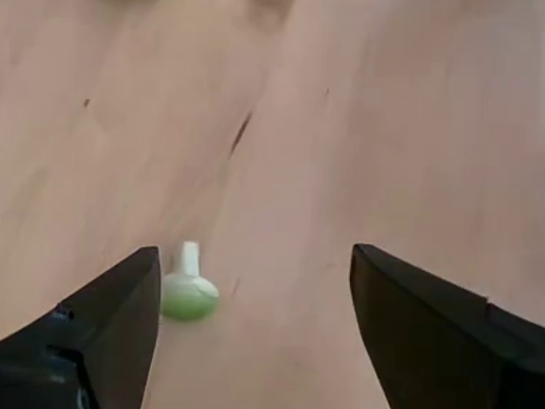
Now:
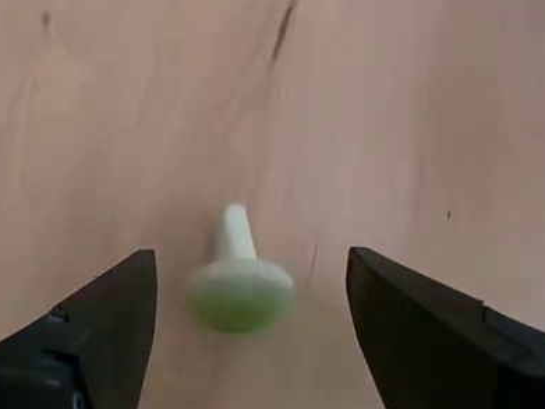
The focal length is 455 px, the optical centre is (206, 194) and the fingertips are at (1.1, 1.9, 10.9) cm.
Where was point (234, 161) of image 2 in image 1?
[195, 215]
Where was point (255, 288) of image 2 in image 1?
[195, 294]
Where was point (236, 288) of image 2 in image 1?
[183, 292]
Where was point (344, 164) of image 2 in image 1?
[267, 225]
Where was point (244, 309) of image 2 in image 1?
[187, 306]
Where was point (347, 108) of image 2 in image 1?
[274, 190]
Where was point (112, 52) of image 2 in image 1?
[127, 132]
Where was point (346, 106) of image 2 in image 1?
[273, 189]
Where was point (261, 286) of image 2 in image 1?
[200, 293]
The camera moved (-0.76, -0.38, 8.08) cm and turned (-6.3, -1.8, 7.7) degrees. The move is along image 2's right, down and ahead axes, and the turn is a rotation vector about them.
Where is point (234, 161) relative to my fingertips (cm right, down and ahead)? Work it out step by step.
Match in image 1: (195, 215)
Lens distortion: small
Without the rotation = (195, 215) rotated by (6.3, 1.8, -7.7) degrees = (209, 165)
Disparity in x = 209 - 234 = -25 px
Pixels from centre = 209 - 206 = 3 px
Depth = (focal length * move right - pixels from centre * move ahead) / disparity = (455 * (-0.76) - 3 * 8.08) / (-25) = (-345.8 - 24.24) / (-25) = -370.04 / (-25) = 14.8 cm
Right of the camera = (x - centre x) * depth / focal length = (234 - 206) * 14.8 / 455 = 0.9 cm
Down from the camera = (y - centre y) * depth / focal length = (161 - 194) * 14.8 / 455 = -1.1 cm
From the fingertips = (right, down, depth) - fingertips = (0.9, -1.1, 14.8) - (1.1, 1.9, 10.9) = (-0.2, -3.0, 3.9) cm
If I closed now, would that point be between the fingertips? no
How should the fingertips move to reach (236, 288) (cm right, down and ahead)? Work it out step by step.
Match in image 1: (183, 292)
Lens distortion: small
Without the rotation = (183, 292) rotated by (6.3, 1.8, -7.7) degrees = (207, 242)
Disparity in y = 242 - 288 = -46 px
Pixels from centre = 242 - 194 = 48 px
Depth = (focal length * move down - pixels from centre * move ahead) / disparity = (455 * (-0.38) - 48 * 8.08) / (-46) = (-172.9 - 387.84) / (-46) = -560.74 / (-46) = 12.2 cm
Right of the camera = (x - centre x) * depth / focal length = (236 - 206) * 12.2 / 455 = 0.8 cm
Down from the camera = (y - centre y) * depth / focal length = (288 - 194) * 12.2 / 455 = 2.5 cm
From the fingertips = (right, down, depth) - fingertips = (0.8, 2.5, 12.2) - (1.1, 1.9, 10.9) = (-0.3, 0.6, 1.3) cm
If I closed now, would that point be between the fingertips? maybe
